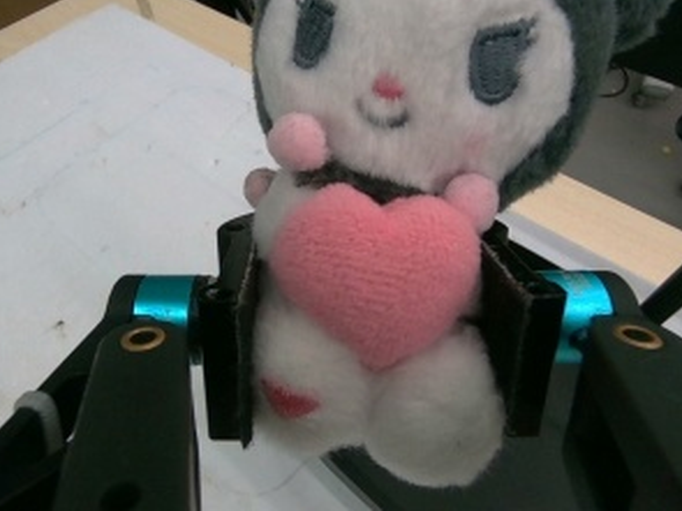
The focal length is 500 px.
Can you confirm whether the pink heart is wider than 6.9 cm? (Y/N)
N

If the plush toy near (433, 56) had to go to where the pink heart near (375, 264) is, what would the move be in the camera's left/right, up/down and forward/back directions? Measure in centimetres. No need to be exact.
1 left; 3 down; 0 forward

